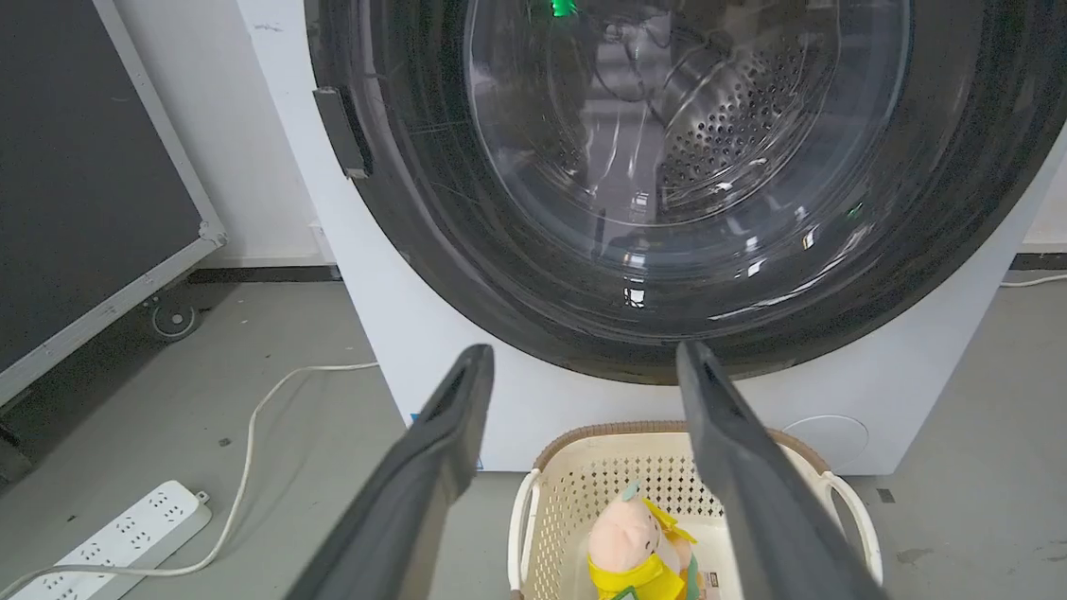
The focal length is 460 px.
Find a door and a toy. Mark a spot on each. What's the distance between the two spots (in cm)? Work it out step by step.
Door: at (450, 237), depth ~ 36.3 cm
Toy: at (631, 558), depth ~ 39.4 cm
Difference across the image ~ 30.6 cm
Depth difference = 39.4 - 36.3 = 3.1 cm
Straight-line distance = sqrt(difference across the image**2 + depth difference**2) = sqrt(30.6**2 + 3.1**2) = 30.8 cm
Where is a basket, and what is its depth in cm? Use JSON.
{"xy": [584, 435], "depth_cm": 49.3}
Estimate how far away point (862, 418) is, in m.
0.51
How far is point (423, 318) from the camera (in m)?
0.45
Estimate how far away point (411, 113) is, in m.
0.33
